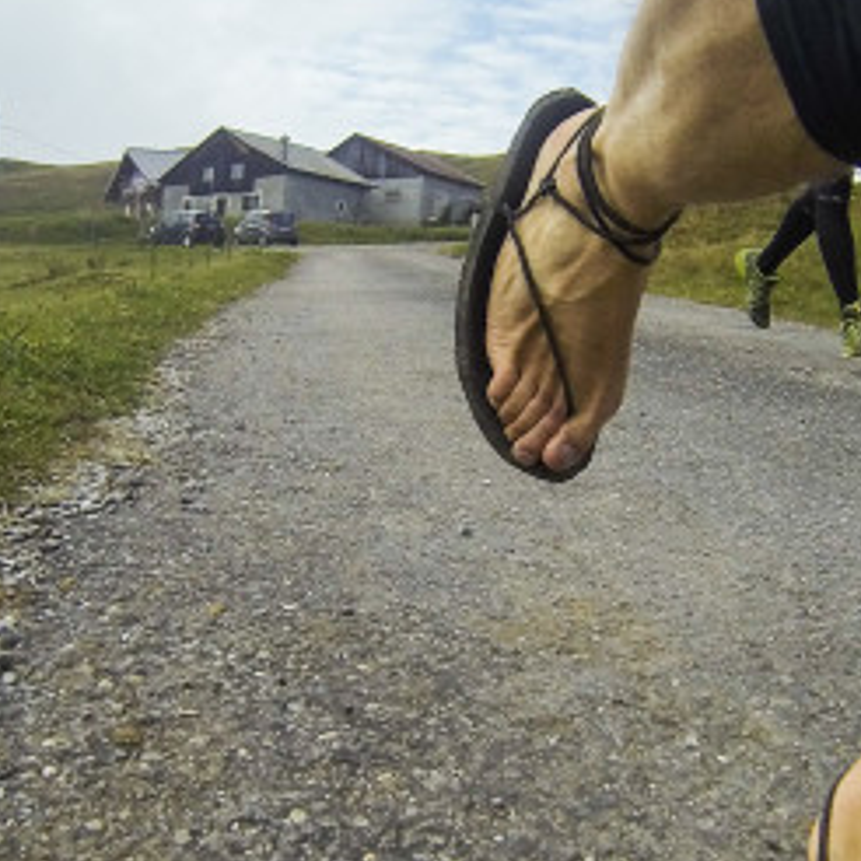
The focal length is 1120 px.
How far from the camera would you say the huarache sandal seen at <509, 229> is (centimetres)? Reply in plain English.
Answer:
Measured from the camera, the huarache sandal seen at <509, 229> is 72.0 cm away.
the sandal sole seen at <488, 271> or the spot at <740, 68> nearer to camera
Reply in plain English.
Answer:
In this photo, of the sandal sole seen at <488, 271> and the spot at <740, 68>, the one closer to the camera is the spot at <740, 68>.
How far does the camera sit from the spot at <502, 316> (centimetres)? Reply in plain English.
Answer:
In camera coordinates, the spot at <502, 316> has a depth of 72.7 cm.
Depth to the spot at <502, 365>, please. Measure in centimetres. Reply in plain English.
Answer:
In camera coordinates, the spot at <502, 365> has a depth of 73.1 cm.
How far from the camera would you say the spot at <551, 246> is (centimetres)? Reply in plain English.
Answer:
Seen from the camera, the spot at <551, 246> lies at a depth of 67.8 cm.
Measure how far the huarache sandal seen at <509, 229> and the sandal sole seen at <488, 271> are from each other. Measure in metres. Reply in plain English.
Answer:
Measured point to point, the huarache sandal seen at <509, 229> and the sandal sole seen at <488, 271> are 0.033 m apart.
